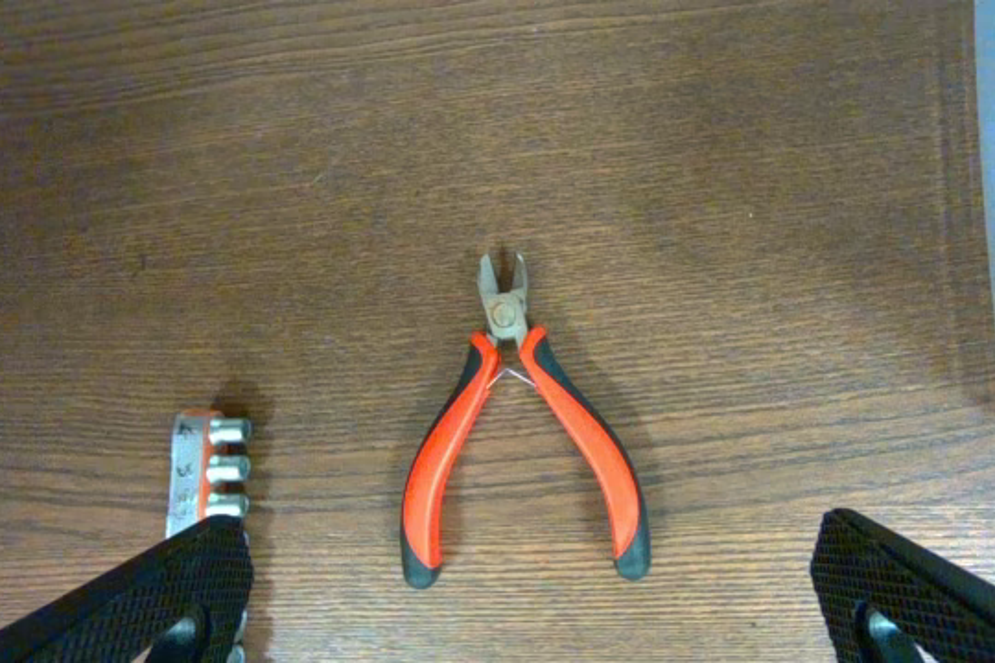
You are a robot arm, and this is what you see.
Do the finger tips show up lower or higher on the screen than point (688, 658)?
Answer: higher
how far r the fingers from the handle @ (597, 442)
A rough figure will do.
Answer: approx. 3 in
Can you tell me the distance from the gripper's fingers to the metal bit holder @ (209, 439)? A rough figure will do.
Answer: approx. 6 in
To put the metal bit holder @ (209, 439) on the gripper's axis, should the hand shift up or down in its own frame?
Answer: down
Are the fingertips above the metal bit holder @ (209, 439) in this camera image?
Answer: no
